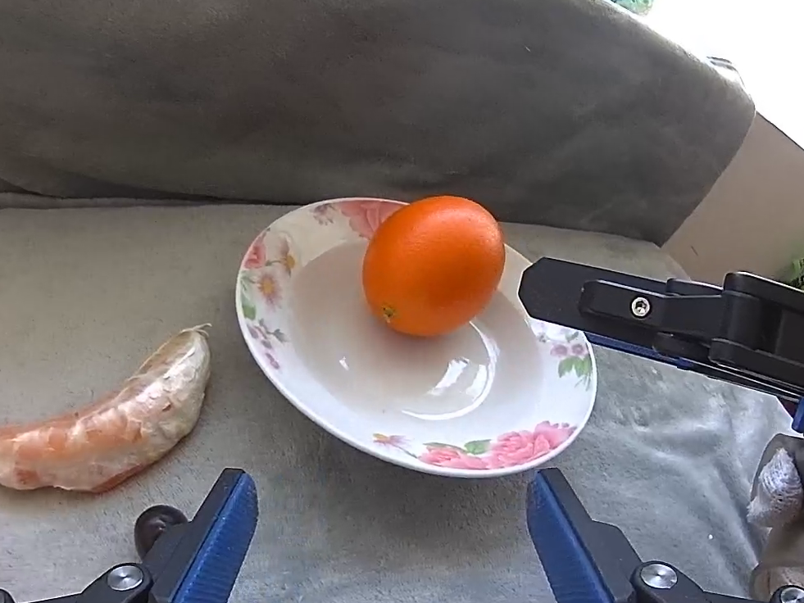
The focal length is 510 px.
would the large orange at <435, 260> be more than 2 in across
Yes
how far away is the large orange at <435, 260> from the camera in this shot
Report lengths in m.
0.23 m
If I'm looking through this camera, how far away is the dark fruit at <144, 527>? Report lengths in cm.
14 cm
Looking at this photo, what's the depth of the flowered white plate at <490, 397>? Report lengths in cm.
24 cm
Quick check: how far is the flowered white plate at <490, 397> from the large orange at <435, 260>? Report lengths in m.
0.07 m
